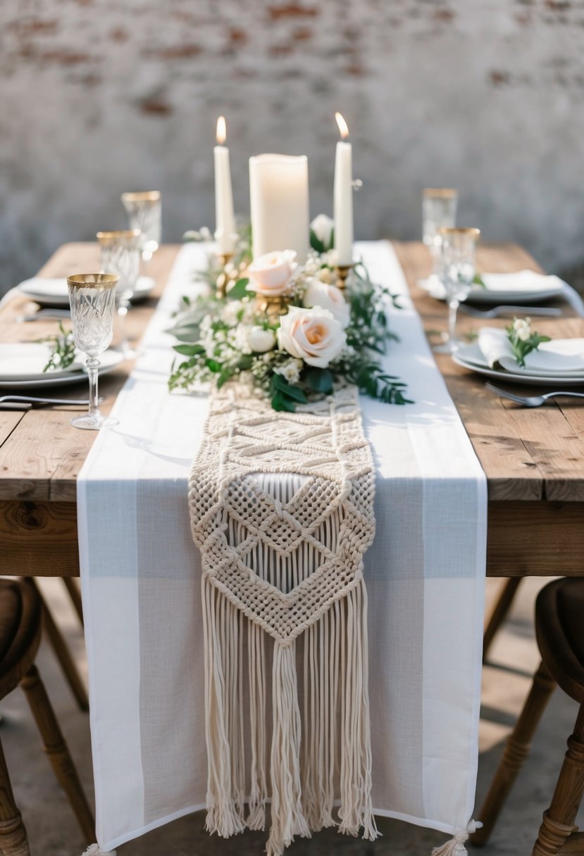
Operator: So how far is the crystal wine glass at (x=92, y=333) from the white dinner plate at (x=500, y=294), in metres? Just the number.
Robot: 1.05
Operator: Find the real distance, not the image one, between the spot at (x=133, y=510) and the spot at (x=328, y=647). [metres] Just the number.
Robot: 0.32
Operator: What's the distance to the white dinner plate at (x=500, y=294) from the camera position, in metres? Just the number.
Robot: 2.75
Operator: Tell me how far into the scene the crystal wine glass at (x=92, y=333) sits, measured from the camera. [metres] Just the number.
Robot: 1.98
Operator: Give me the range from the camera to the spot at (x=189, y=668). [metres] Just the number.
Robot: 1.89
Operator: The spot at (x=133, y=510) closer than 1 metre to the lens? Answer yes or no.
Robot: No.
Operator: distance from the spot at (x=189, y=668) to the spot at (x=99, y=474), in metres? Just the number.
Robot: 0.29
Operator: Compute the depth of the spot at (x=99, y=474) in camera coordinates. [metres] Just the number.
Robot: 1.84
